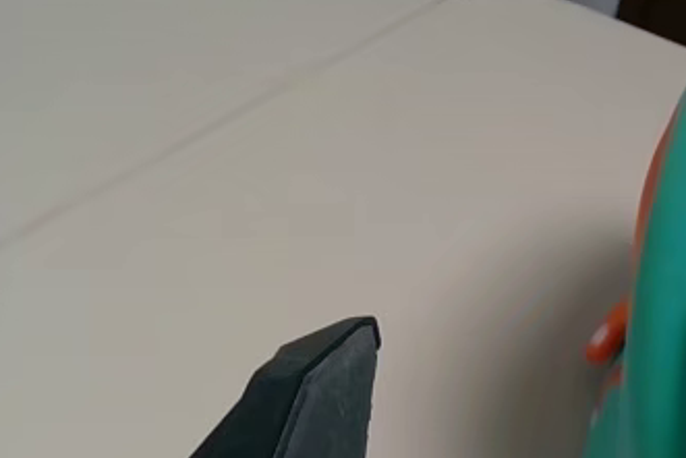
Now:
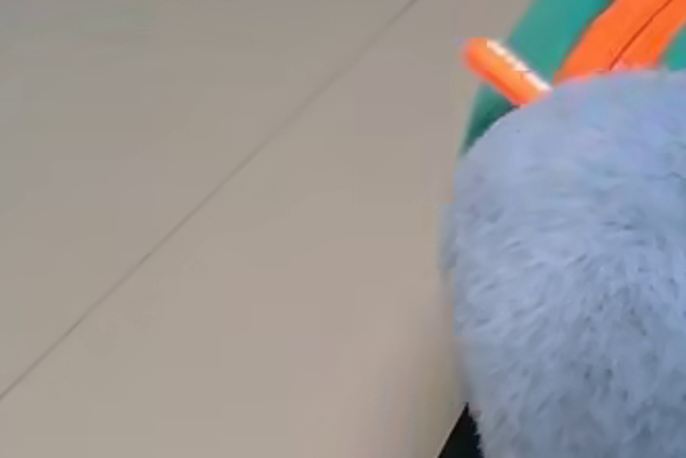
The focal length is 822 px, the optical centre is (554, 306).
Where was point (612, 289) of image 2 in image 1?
moved
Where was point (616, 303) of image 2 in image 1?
moved
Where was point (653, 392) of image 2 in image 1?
out of view
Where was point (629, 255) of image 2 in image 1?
out of view
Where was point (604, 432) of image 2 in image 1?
moved
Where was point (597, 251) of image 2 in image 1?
moved
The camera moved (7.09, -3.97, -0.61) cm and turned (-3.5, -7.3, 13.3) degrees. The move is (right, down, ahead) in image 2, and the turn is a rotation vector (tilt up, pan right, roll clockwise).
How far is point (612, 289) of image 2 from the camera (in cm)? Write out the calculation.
In image 1: it moved, so can't triangulate
Estimated depth ≈ 8.4 cm
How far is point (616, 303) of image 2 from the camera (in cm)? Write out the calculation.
In image 1: it moved, so can't triangulate
Estimated depth ≈ 8.3 cm
